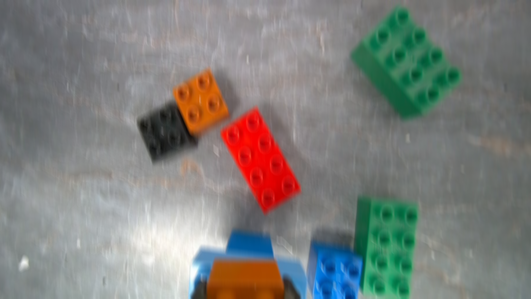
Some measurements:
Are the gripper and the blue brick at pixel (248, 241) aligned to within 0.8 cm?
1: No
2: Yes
1: No
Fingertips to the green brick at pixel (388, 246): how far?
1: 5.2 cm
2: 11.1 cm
2: 11.1 cm
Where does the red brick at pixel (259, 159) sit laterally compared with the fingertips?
right 1.0 cm
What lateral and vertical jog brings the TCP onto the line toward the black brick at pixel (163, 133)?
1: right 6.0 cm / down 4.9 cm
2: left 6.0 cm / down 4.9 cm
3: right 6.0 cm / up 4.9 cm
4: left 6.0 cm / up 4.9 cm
4: left 6.0 cm / up 4.9 cm
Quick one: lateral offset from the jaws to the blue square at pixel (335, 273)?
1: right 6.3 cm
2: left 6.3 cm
1: right 6.3 cm
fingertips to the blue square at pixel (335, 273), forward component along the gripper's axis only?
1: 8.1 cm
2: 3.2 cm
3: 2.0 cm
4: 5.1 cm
2: 3.2 cm
